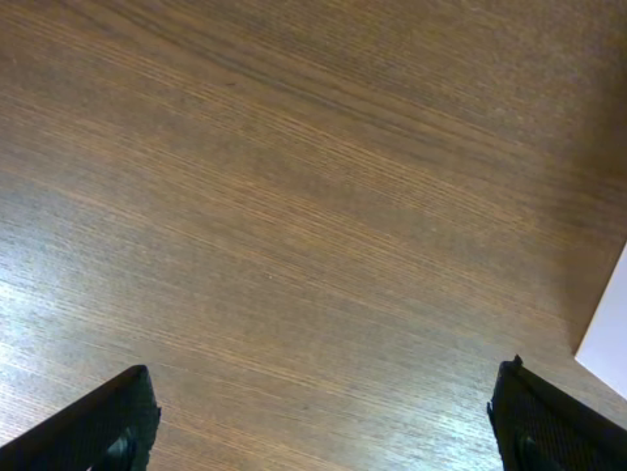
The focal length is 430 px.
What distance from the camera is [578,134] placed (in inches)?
10.40

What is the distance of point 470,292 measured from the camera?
285mm

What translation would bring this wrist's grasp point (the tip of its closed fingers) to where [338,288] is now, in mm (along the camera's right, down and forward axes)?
(15, 1, 188)

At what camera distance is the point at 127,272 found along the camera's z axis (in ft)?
0.92

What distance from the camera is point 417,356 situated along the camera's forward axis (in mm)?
294

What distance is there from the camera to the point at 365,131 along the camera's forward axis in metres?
0.26

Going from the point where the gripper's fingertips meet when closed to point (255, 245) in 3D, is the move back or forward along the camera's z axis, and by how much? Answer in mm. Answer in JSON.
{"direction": "forward", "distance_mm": 181}

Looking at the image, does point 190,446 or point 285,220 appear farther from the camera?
point 190,446

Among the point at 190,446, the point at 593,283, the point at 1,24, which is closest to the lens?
the point at 1,24

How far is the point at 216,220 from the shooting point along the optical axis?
27.3cm

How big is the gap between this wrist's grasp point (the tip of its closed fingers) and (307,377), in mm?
211

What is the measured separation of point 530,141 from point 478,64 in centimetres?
5.9

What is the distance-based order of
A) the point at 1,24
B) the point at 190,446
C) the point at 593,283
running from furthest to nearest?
the point at 190,446 > the point at 593,283 > the point at 1,24

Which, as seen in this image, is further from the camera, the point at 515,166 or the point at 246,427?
the point at 246,427

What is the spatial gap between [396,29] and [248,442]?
29.4 centimetres

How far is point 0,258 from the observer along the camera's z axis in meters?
0.28

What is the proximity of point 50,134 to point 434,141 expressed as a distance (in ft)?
0.77

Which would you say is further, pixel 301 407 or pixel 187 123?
pixel 301 407

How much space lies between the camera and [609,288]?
0.28m

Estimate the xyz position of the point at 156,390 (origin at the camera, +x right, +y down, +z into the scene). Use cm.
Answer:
(-10.9, 10.7, 29.6)

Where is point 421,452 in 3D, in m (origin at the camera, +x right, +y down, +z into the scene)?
(0.080, 0.160, 0.309)

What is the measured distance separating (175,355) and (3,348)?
4.51 inches

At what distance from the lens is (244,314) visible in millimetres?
286

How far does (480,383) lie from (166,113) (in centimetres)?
27.8

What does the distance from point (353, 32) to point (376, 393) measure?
0.24m

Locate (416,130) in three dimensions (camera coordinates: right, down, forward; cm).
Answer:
(6.4, -6.6, 26.3)

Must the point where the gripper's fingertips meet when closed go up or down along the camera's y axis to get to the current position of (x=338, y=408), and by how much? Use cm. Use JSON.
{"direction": "down", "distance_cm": 8.9}
